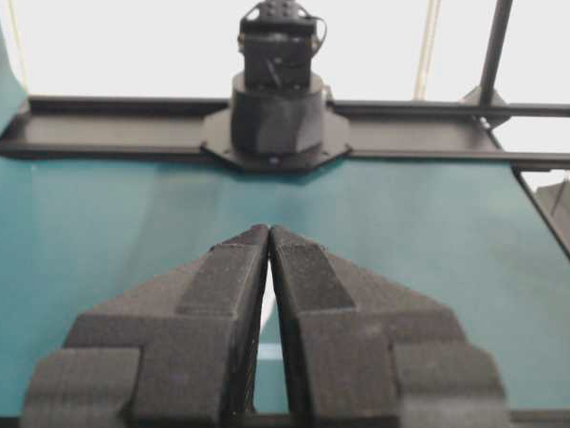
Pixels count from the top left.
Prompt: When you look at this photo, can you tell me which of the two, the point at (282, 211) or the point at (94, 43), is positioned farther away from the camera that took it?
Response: the point at (94, 43)

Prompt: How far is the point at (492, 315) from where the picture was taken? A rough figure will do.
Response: 0.51 metres

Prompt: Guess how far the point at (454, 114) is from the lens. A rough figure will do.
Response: 0.91 metres

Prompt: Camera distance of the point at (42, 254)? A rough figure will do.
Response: 0.57 metres

